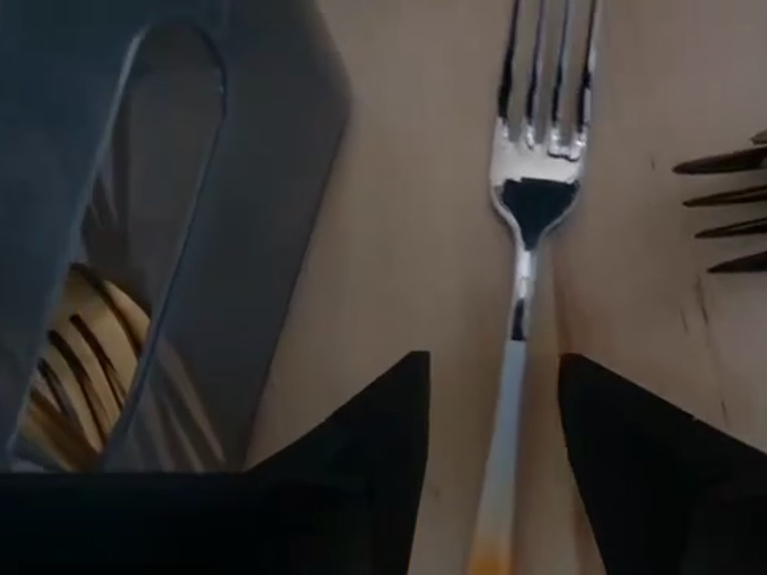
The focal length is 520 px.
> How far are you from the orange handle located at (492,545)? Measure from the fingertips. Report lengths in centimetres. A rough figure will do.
3
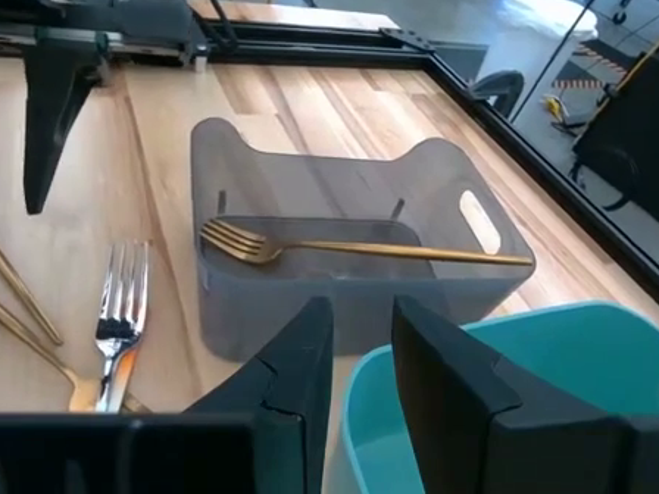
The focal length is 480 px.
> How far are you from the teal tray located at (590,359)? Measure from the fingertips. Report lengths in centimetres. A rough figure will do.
24
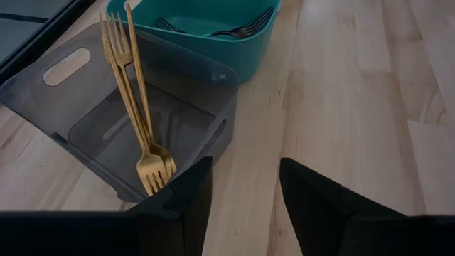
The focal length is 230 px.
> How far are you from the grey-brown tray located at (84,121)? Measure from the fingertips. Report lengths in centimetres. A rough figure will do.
25
